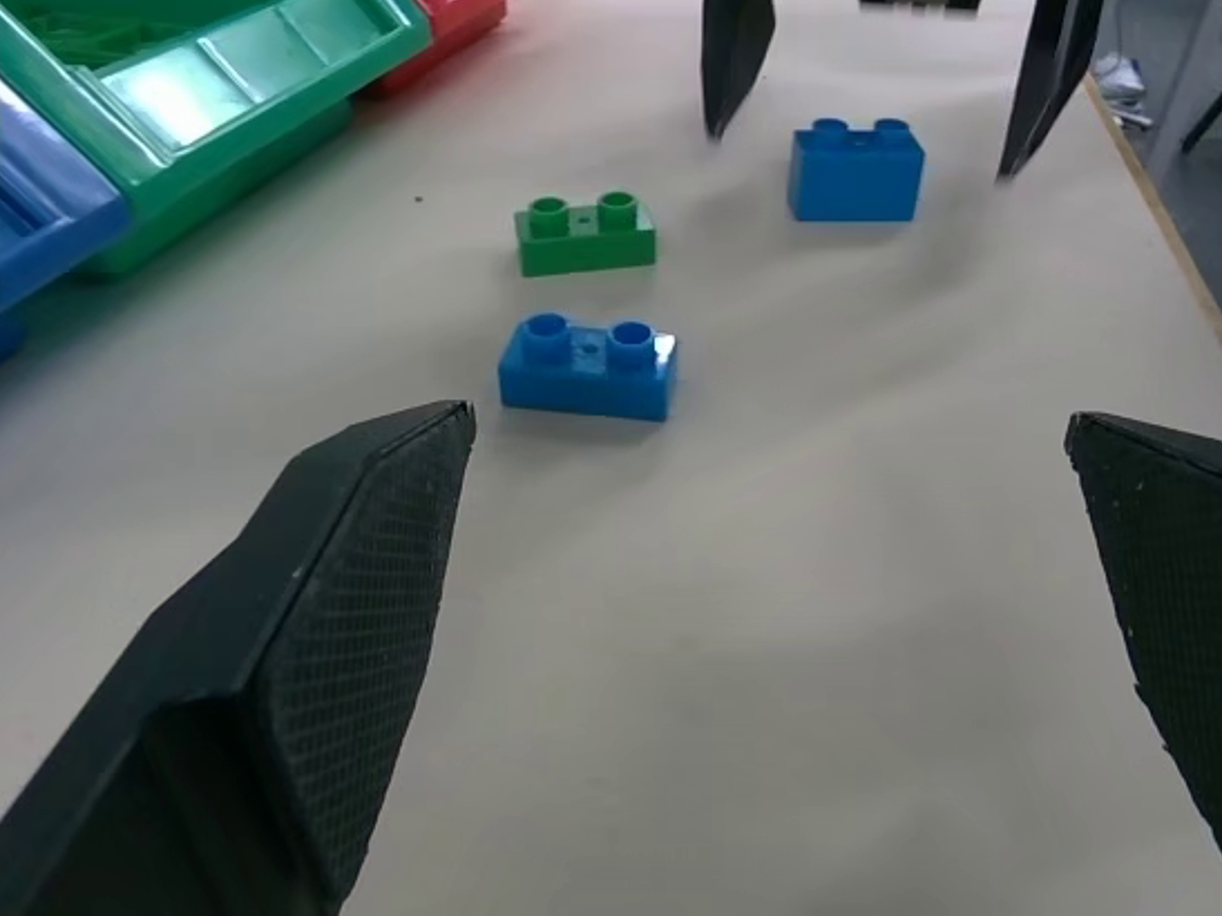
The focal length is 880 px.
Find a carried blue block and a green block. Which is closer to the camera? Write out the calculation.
Carried blue block: at (59, 211), depth: about 15.3 cm
Green block: at (602, 235), depth: about 21.1 cm
Comparison: 15.3 < 21.1
Closer: carried blue block
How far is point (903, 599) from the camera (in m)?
0.135
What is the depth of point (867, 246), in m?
0.226
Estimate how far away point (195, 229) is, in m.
0.222
